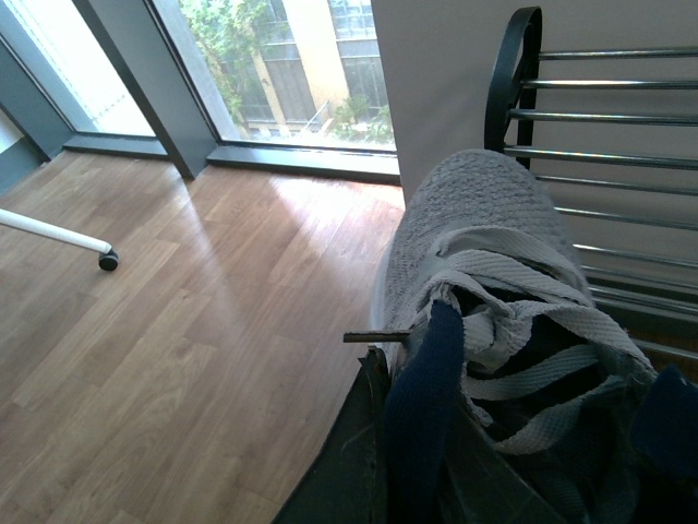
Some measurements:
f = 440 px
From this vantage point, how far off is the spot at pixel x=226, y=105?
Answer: Approximately 134.5 cm
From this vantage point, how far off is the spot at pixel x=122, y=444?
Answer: Approximately 87.5 cm
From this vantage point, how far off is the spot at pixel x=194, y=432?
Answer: Approximately 85.4 cm
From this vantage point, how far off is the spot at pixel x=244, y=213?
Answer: Approximately 132.8 cm
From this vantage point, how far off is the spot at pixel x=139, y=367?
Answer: Approximately 100.4 cm
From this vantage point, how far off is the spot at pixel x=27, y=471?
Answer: Approximately 88.5 cm
